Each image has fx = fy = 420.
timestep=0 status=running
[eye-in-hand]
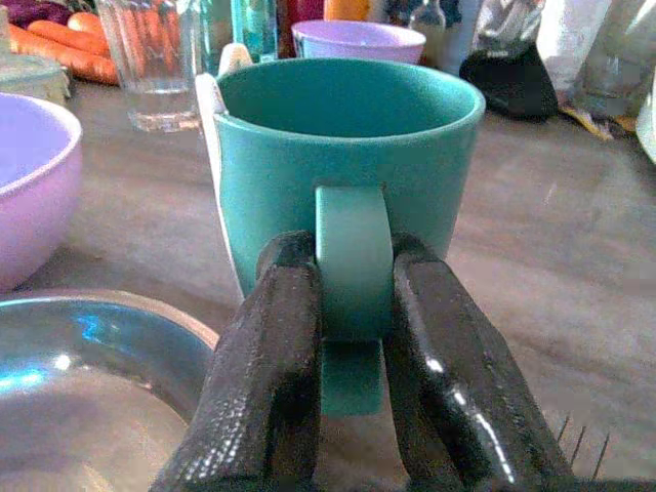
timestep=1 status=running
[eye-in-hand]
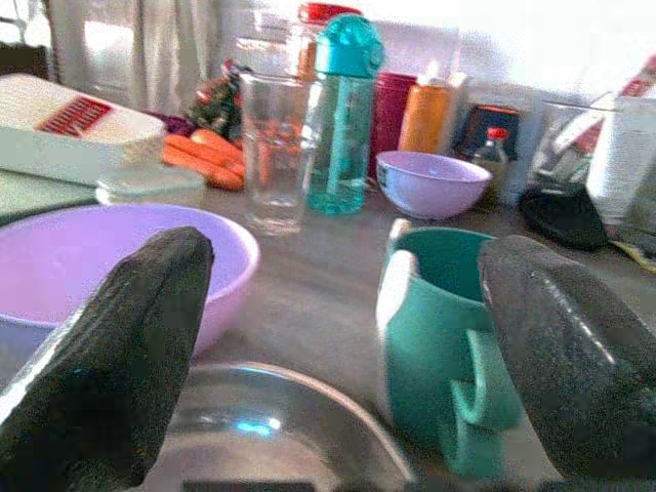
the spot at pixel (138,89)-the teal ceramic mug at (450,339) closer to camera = teal ceramic mug at (450,339)
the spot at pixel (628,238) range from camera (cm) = 48.0
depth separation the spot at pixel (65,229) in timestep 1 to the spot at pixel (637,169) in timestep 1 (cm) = 22.2
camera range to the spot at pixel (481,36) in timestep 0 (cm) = 46.1
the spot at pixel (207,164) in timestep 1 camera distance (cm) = 53.2
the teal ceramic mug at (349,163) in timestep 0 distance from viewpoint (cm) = 8.6
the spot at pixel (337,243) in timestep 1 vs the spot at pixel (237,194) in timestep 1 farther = spot at pixel (237,194) in timestep 1
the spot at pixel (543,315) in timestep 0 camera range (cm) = 18.7
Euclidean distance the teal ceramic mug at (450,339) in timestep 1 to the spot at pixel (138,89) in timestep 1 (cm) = 107.1
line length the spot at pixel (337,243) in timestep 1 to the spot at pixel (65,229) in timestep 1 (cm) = 23.5
